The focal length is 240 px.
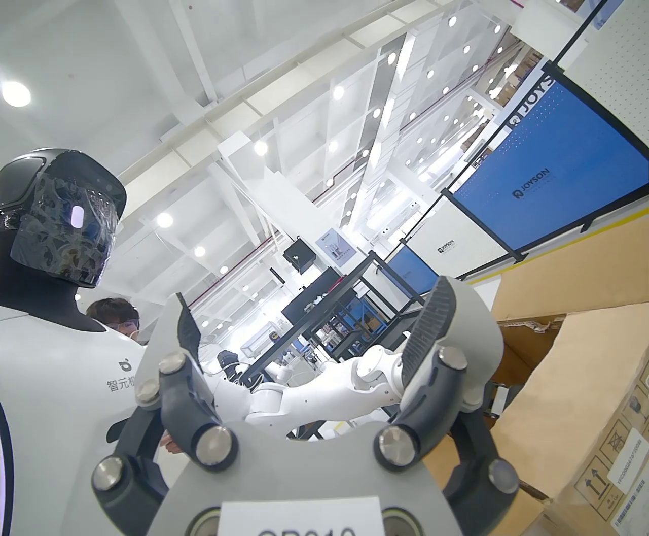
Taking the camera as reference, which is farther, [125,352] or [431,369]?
[125,352]

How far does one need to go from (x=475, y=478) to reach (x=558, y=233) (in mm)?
3017

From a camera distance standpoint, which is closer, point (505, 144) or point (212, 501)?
point (212, 501)

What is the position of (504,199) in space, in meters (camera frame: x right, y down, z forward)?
(1.878, -0.725, 2.277)

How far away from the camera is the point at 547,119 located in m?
1.58

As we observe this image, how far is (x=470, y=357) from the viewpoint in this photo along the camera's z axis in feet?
0.25

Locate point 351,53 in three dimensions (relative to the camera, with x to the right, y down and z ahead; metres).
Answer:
(0.580, -3.406, 3.513)

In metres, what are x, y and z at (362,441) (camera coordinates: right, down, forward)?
(0.012, 0.042, 0.061)

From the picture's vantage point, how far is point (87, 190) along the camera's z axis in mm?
379

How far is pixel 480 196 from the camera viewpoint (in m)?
2.46

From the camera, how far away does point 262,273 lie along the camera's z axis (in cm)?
626.0

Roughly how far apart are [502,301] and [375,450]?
0.53 m

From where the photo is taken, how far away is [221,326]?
623.1cm

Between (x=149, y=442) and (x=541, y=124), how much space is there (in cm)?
262.8

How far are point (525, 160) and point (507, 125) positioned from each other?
329mm

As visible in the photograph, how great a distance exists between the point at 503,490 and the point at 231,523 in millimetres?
69

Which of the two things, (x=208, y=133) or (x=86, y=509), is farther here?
(x=208, y=133)

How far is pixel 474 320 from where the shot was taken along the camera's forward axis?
8.0 centimetres

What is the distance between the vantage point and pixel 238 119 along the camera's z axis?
355.7 cm

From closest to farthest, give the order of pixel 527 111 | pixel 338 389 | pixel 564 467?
pixel 564 467, pixel 338 389, pixel 527 111

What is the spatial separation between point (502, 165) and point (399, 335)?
211.8 centimetres

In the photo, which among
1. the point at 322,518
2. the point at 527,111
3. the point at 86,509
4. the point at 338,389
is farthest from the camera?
the point at 527,111

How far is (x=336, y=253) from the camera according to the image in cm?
384.5
